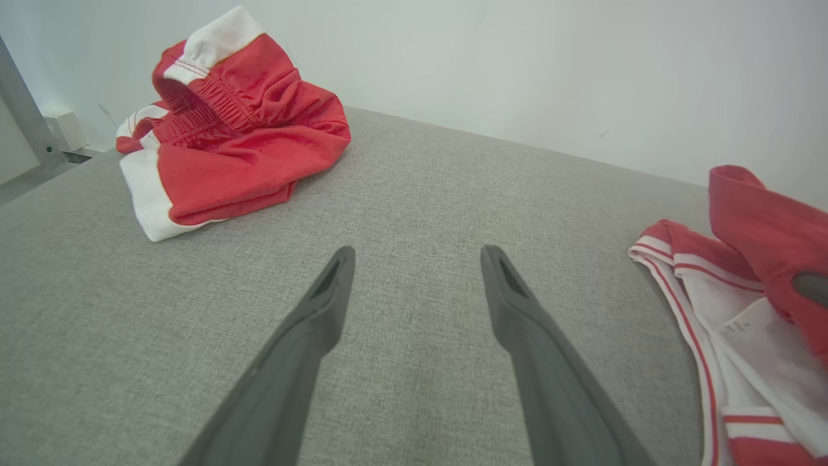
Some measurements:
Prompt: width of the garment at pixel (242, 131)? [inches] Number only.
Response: 5.8

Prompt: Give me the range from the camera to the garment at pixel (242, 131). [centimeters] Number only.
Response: 22.3

